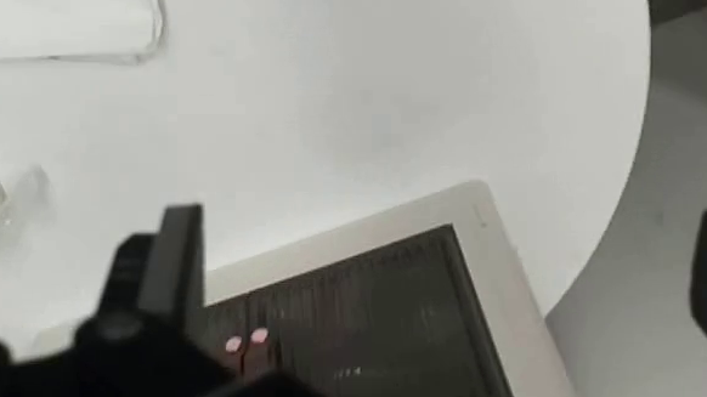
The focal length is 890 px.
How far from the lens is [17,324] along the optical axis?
2.875ft

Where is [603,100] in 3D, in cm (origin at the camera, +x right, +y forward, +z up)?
(21.3, 78.5, 8.6)

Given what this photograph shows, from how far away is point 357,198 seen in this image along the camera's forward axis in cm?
81.9

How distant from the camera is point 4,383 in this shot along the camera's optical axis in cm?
10.2

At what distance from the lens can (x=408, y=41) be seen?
0.732 meters

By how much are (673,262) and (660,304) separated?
68 mm

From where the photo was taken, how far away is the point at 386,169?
0.804 meters

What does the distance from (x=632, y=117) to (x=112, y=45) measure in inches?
17.69

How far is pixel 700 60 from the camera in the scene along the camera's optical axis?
1.374m

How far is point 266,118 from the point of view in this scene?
0.760m

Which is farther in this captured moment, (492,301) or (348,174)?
(348,174)

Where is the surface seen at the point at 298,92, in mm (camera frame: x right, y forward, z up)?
(-47, 749, 90)

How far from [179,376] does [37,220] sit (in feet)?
2.453

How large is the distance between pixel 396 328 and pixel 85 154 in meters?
0.306

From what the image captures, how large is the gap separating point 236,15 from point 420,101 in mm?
176

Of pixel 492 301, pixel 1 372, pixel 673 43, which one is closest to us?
pixel 1 372

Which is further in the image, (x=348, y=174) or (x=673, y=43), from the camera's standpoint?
(x=673, y=43)

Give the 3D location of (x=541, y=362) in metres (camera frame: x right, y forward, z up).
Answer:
(0.131, 0.653, -0.115)

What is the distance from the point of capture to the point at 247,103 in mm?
750

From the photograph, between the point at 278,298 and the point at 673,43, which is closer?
the point at 278,298

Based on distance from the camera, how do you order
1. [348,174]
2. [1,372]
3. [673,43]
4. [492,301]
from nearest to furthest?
[1,372], [492,301], [348,174], [673,43]

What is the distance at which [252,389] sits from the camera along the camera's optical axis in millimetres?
96

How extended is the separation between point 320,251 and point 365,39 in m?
0.207
